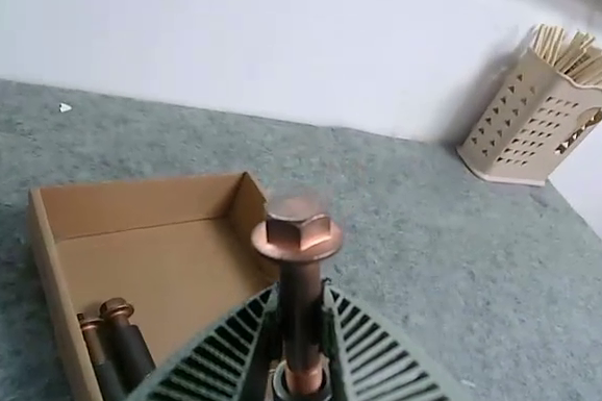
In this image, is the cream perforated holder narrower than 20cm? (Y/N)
Y
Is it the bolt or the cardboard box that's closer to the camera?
the bolt
